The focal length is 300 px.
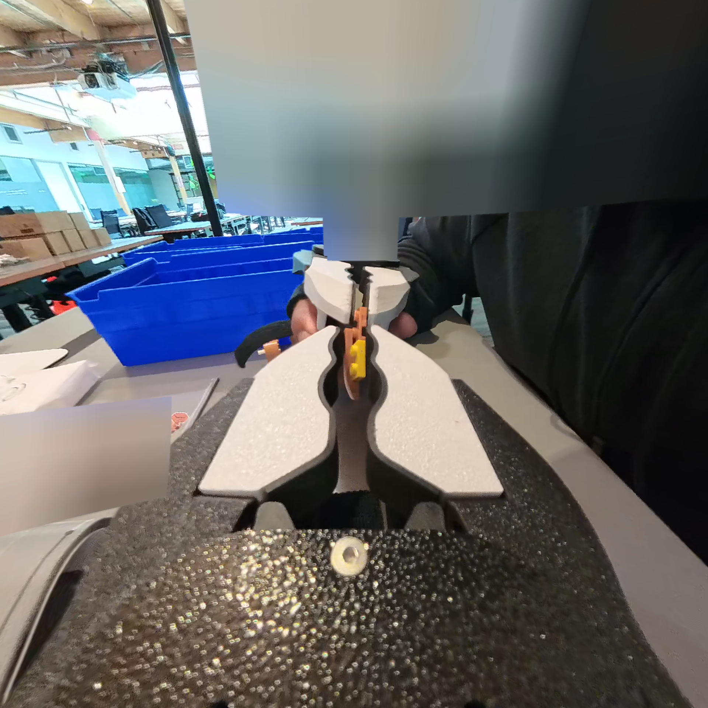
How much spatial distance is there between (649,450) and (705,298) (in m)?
0.090

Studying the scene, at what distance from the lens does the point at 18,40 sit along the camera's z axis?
13.186 feet

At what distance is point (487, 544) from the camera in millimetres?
51

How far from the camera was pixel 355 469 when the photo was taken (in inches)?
8.61

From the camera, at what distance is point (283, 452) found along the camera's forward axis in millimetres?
71

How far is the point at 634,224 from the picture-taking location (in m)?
0.174

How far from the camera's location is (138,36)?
3.981 meters

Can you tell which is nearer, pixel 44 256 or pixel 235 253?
pixel 235 253

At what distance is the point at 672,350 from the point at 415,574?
0.201 metres

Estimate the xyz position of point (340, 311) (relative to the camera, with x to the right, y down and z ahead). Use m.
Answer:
(-0.006, -0.020, 0.140)

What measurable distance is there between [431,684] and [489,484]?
0.117 ft

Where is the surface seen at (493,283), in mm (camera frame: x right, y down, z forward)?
(144, -73, 307)

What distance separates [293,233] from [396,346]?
0.795 meters

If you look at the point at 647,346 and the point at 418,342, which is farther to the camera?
the point at 418,342

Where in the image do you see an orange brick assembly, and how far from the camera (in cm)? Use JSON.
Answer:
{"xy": [349, 367], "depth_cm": 13.0}

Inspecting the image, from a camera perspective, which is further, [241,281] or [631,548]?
[241,281]

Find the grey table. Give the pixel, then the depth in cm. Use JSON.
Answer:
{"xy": [452, 352], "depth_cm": 35.7}

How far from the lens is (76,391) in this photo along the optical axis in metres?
0.315

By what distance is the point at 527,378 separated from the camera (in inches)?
11.77
